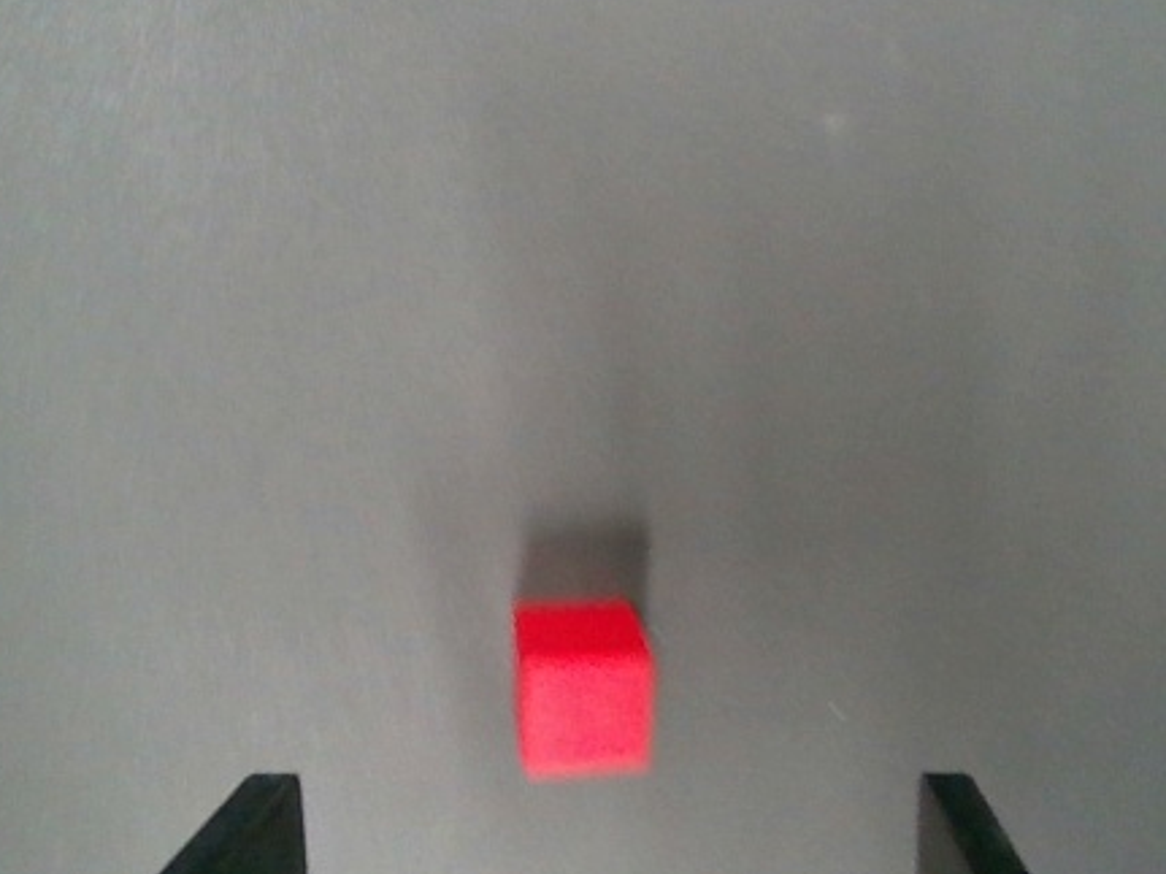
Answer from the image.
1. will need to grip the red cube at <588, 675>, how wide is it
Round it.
Probably around 4 centimeters.
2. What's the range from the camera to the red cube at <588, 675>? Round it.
Its depth is about 29 centimeters.
